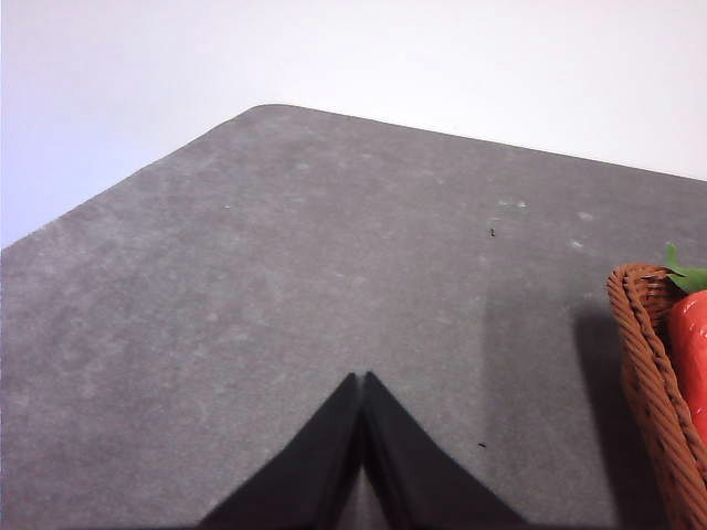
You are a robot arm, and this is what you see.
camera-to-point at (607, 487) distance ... 0.25 m
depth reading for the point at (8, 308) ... 0.31 m
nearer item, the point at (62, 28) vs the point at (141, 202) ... the point at (141, 202)
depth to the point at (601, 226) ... 0.52 m
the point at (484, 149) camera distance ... 0.69 m
